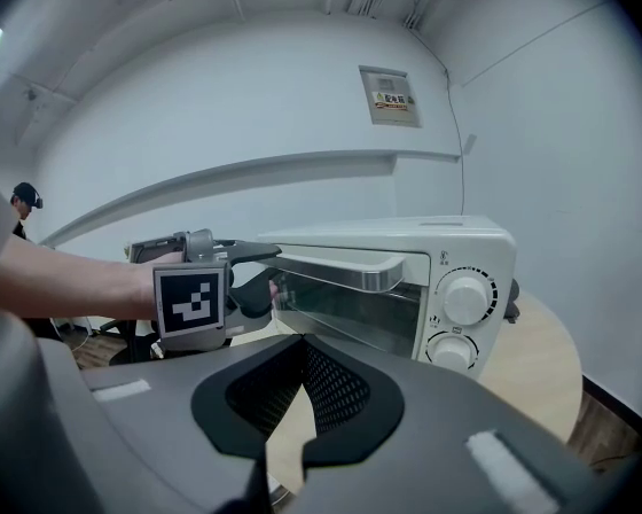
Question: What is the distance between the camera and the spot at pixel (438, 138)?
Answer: About 109.9 centimetres.

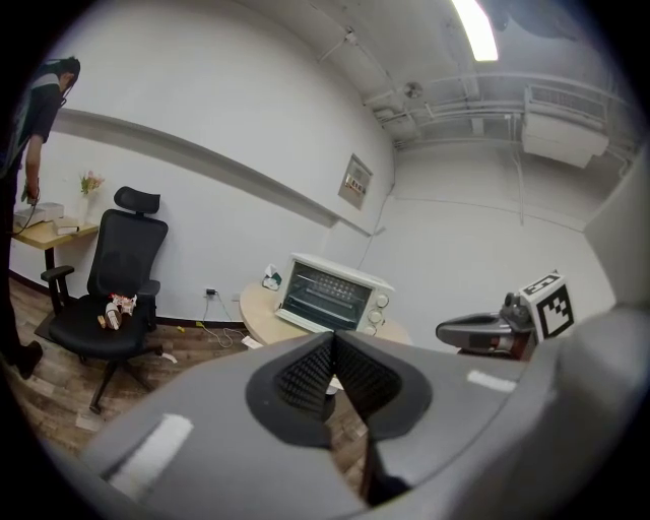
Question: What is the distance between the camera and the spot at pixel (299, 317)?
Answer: About 58.6 centimetres.

